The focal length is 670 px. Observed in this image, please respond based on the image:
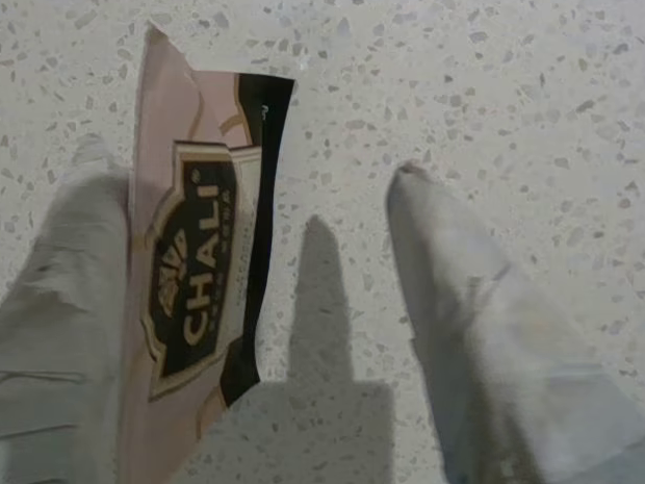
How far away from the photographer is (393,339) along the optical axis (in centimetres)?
18.1

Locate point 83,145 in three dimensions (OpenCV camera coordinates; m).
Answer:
(-0.064, -0.026, 0.168)

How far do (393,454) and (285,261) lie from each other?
0.198 feet

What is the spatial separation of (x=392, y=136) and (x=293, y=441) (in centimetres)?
8.6

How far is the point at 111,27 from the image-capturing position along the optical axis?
0.16 metres

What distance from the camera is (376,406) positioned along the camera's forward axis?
7.25 inches

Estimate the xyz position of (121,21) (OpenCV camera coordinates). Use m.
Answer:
(-0.051, -0.056, 0.162)

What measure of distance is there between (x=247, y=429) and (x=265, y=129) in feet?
0.27

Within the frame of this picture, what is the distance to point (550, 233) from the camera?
7.01 inches

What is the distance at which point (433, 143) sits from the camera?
0.17 metres

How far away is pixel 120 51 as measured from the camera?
0.16 m

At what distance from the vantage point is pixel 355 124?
17.0 centimetres

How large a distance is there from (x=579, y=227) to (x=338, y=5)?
8.1cm

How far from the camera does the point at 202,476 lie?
0.623 feet

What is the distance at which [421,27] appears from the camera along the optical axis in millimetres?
167

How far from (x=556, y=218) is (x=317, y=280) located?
0.200 feet

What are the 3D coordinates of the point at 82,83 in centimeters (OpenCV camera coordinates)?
(-6.3, -4.1, 16.5)

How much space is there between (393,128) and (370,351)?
58 millimetres
